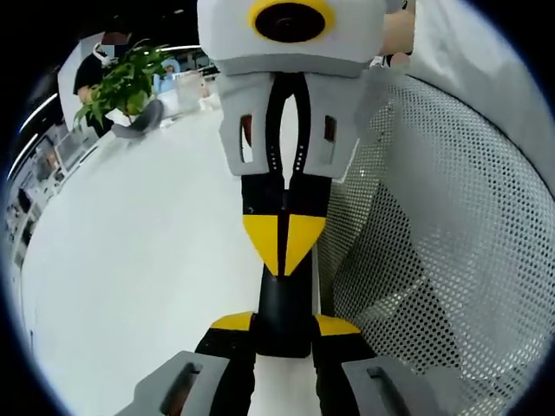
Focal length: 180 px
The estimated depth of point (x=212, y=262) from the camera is 152 mm.
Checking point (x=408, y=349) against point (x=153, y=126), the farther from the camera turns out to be point (x=153, y=126).
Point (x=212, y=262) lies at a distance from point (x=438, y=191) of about 207 mm.
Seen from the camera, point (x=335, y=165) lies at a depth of 85 mm.
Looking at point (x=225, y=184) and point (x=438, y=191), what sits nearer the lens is point (x=438, y=191).
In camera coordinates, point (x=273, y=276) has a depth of 113 mm.
